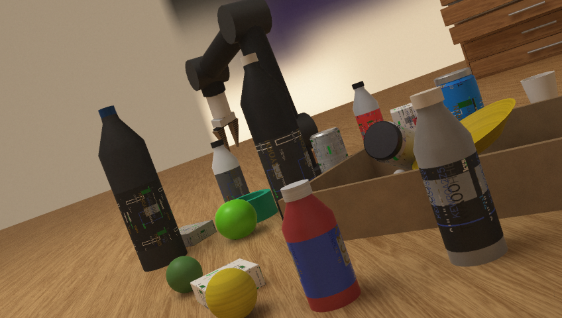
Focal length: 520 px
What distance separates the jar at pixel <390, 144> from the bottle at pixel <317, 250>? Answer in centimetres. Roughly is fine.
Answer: 32 centimeters.
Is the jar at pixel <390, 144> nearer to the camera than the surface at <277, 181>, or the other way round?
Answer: The jar at pixel <390, 144>.
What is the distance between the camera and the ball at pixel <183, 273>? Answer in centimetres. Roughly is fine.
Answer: 71 centimeters.
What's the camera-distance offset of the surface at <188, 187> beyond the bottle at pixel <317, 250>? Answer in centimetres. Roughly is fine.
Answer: 189 centimeters.
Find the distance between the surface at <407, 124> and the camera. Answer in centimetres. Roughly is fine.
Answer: 123 centimeters.
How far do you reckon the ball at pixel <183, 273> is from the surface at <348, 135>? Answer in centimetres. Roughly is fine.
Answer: 149 centimeters.
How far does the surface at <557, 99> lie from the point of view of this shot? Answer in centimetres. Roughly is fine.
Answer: 78 centimeters.
